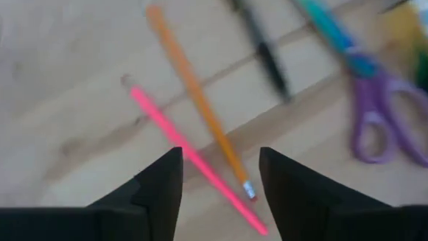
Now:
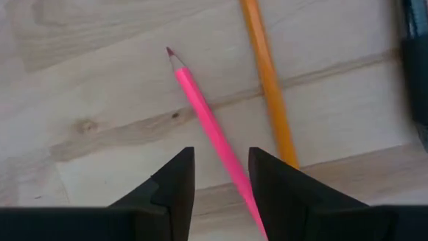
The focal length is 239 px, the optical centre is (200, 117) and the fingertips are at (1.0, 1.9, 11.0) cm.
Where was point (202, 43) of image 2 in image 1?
[144, 69]
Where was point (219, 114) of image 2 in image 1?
[166, 113]
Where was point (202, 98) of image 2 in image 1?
[153, 105]
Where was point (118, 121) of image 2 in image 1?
[96, 134]
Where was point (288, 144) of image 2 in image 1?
[213, 121]
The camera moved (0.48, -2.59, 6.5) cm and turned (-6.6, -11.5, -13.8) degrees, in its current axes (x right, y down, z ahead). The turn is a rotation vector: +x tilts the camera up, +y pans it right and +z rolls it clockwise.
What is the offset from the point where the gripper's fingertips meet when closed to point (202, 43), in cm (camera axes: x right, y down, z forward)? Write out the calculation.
Same point in image 1: (144, 69)
Lens distortion: small
Corrected for the turn = (144, 69) rotated by (6.6, 11.5, 13.8) degrees = (208, 35)
Parallax in y = 35 - 43 = -8 px, too small to triangulate
Estimated depth: about 12.7 cm
Right of the camera = (x - centre x) * depth / focal length = (202 - 200) * 12.7 / 239 = 0.1 cm
Down from the camera = (y - centre y) * depth / focal length = (43 - 117) * 12.7 / 239 = -3.9 cm
From the fingertips = (right, down, depth) - fingertips = (0.1, -3.9, 12.7) - (1.0, 1.9, 11.0) = (-0.9, -5.8, 1.7) cm
Is that point where the fingertips would close? no
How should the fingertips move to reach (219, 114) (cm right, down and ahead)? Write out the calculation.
Same point in image 1: (166, 113)
Lens distortion: small
Corrected for the turn = (166, 113) rotated by (6.6, 11.5, 13.8) degrees = (219, 83)
Parallax in y = 83 - 114 = -31 px
Pixels from centre = 83 - 117 = -34 px
Depth = (focal length * move down - pixels from centre * move ahead) / parallax = (239 * (-2.59) - (-34) * 6.5) / (-31) = (-619.01 - (-221)) / (-31) = -398.01 / (-31) = 12.8 cm
Right of the camera = (x - centre x) * depth / focal length = (219 - 200) * 12.8 / 239 = 1.0 cm
Down from the camera = (y - centre y) * depth / focal length = (114 - 117) * 12.8 / 239 = -0.2 cm
From the fingertips = (right, down, depth) - fingertips = (1.0, -0.2, 12.8) - (1.0, 1.9, 11.0) = (0.0, -2.1, 1.8) cm
Is that point where the fingertips would close? no
